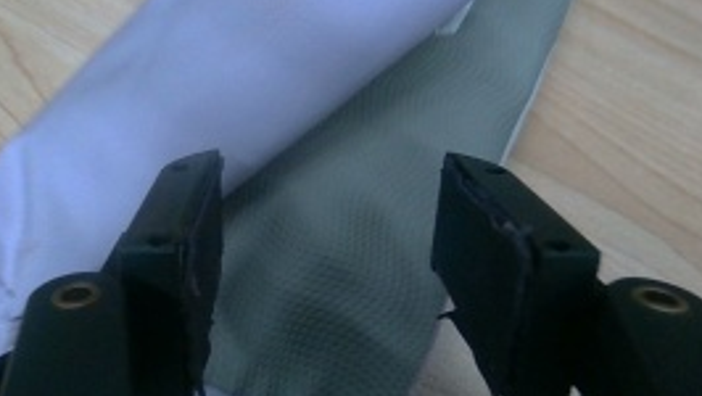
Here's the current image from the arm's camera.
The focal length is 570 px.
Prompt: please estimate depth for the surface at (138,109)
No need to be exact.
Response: Around 0.09 m.

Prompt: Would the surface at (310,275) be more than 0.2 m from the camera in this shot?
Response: No.

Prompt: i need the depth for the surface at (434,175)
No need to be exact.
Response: Around 0.12 m.

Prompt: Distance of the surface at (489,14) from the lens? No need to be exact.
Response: Around 0.14 m.

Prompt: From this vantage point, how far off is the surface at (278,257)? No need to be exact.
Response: Around 0.10 m.

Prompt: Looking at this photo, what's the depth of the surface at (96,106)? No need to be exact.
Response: Around 0.10 m.

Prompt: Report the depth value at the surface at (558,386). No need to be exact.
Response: Around 0.08 m.

